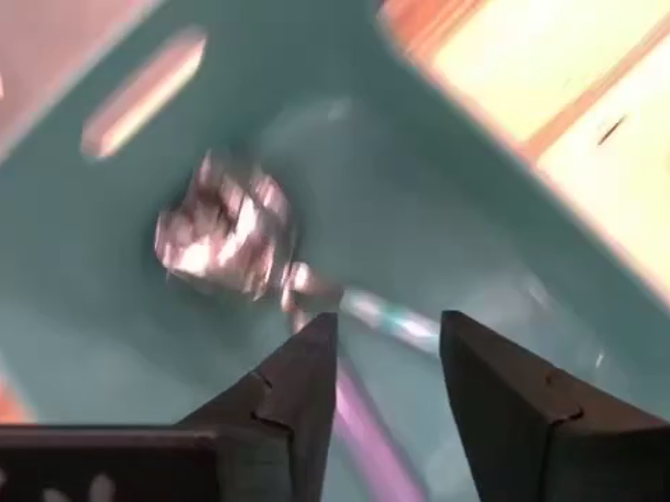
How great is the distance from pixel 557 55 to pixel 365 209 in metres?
0.10

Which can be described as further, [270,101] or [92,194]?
[270,101]

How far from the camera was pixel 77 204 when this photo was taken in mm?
145

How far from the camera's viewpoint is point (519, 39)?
18.2cm

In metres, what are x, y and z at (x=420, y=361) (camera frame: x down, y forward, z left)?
(0.043, 0.175, -0.034)

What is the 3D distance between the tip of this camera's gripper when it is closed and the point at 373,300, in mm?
70

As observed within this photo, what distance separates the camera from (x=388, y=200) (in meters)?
0.18

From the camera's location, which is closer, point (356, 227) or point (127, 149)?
point (127, 149)

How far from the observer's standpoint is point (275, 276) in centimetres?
18.0

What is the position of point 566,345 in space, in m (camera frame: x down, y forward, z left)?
(0.036, 0.167, -0.088)

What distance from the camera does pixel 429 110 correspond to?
0.18 m

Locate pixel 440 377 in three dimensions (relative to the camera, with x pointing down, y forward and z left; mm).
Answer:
(49, 173, -41)

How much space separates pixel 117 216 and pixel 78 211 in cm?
1.8

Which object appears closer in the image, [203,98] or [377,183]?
[203,98]

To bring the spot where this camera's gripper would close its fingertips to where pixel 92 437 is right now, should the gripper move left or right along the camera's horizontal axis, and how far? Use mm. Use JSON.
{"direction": "left", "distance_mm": 33}

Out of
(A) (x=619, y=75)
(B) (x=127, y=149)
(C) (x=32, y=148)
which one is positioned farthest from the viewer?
(A) (x=619, y=75)

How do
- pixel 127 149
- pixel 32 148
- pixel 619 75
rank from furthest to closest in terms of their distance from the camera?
pixel 619 75 → pixel 127 149 → pixel 32 148

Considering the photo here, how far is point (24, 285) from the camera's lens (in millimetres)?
130

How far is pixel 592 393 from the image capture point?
6.4cm

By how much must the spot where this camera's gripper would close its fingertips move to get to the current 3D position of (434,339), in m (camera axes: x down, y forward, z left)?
(0.014, 0.064, -0.024)

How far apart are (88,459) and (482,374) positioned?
0.208 ft

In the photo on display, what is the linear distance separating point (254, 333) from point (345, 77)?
112mm

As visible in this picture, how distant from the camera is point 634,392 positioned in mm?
161

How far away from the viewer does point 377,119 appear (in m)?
0.19

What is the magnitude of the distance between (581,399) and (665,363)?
0.433ft

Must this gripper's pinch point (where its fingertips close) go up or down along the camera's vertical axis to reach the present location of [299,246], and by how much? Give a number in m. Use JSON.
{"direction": "up", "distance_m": 0.022}

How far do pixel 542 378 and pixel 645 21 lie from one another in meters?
0.18
